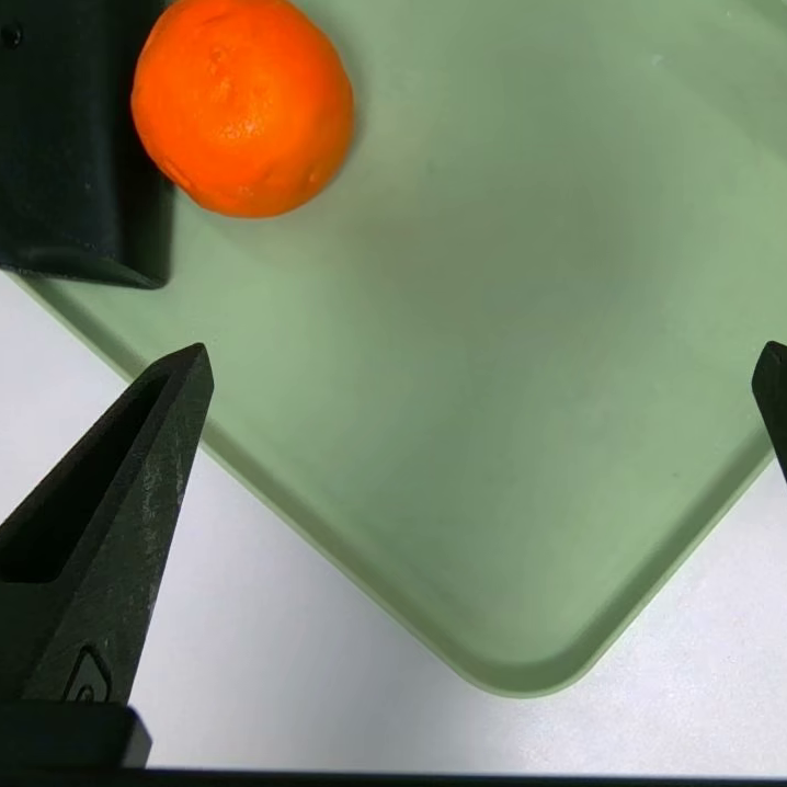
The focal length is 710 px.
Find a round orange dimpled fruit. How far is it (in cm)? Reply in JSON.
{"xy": [240, 94], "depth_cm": 21.6}
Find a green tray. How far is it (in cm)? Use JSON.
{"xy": [649, 187], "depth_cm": 27.1}
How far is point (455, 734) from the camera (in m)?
0.277
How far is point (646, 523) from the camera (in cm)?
26.9
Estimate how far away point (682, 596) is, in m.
0.269
